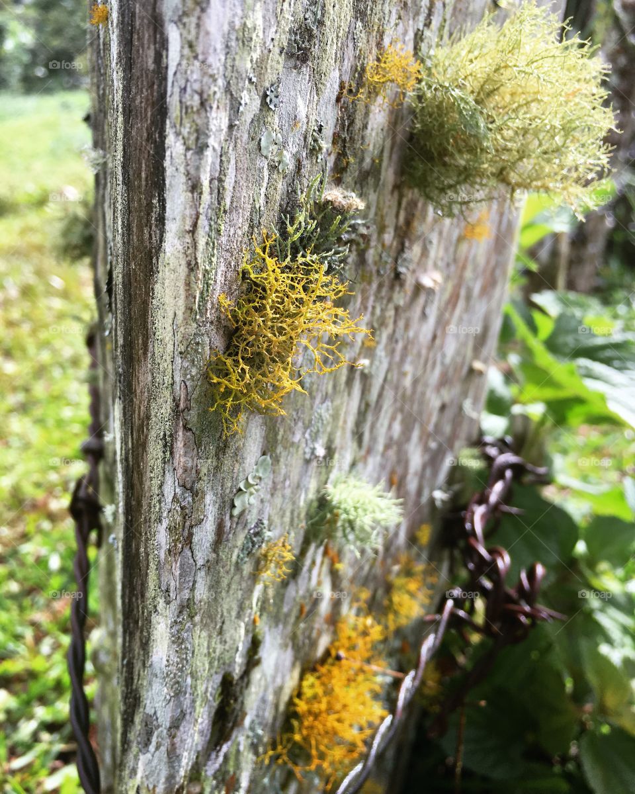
Could you tell me the width of the green moss near 356,512? No need to be exact. Tell me briefly.
Around 2 centimetres, I'd say.
I'd like to know the width of the pale green lichen near 322,225. No need to be exact. Tell me briefly.
About 2 centimetres across.
camera to the pale green lichen near 322,225 distance pls
No need to be exact. Tell me briefly.
17 centimetres.
Determine whether the bright yellow lichen clump near 278,333 is narrower than 5.3 centimetres. Yes or no?
Yes.
Which of these is closer to the viewer: the green leaf near 536,532 or the green moss near 356,512? Answer in a sentence.
The green moss is closer to the camera.
